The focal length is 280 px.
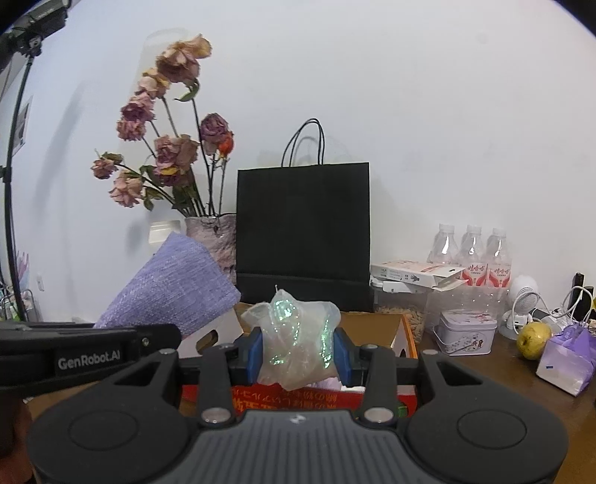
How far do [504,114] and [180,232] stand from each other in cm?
76.4

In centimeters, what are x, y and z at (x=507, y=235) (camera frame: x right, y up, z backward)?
(45.0, 7.3, -47.3)

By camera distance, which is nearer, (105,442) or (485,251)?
(105,442)

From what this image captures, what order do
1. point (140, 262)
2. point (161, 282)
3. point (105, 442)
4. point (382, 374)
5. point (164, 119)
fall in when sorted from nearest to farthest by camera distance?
1. point (105, 442)
2. point (382, 374)
3. point (161, 282)
4. point (164, 119)
5. point (140, 262)

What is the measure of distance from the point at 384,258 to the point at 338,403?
368mm

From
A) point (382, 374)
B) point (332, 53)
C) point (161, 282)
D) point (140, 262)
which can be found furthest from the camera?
point (140, 262)

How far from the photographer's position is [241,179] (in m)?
0.50

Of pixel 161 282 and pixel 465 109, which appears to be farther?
pixel 465 109

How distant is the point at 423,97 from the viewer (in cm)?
46.0

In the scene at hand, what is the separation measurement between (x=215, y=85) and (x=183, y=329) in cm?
65.4

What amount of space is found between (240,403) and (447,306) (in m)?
0.42

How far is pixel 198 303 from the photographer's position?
0.20 meters

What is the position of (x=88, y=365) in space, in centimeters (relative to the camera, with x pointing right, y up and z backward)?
(-8.2, -3.7, -8.0)

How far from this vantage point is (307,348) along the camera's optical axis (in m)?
0.13

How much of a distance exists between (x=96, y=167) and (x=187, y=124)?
0.866ft

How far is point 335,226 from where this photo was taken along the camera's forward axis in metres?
0.46

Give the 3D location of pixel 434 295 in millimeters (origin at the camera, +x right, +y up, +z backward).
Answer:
(262, -51, -490)

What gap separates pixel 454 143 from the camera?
1.531 feet

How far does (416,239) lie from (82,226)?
109.5 centimetres

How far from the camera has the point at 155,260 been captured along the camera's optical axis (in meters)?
0.19

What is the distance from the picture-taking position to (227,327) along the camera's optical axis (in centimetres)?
49.3

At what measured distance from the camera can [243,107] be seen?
1.857 feet

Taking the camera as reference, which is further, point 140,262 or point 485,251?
point 140,262
